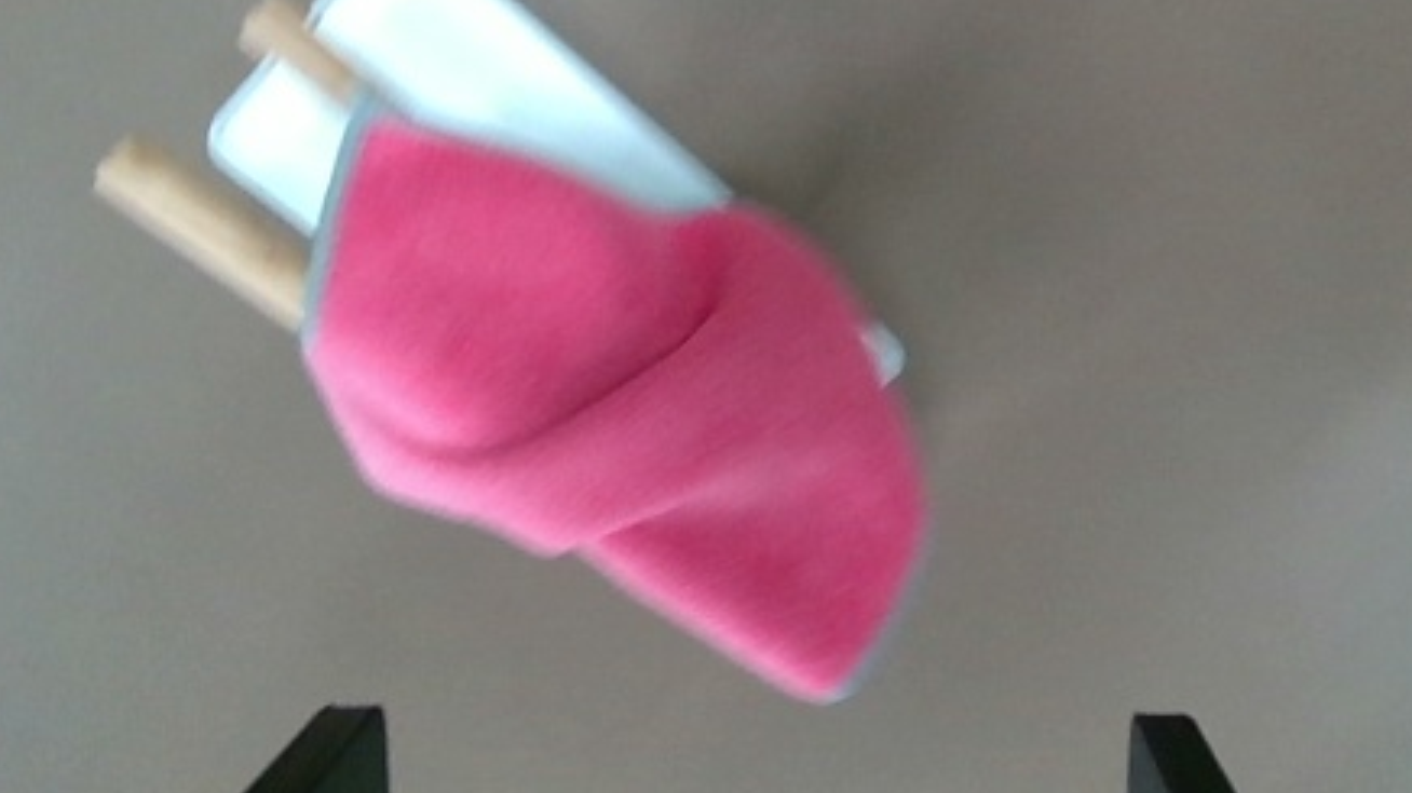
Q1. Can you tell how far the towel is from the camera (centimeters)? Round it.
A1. 33 centimetres.

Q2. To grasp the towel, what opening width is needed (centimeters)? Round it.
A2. 11 centimetres.

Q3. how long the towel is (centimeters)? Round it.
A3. 19 centimetres.

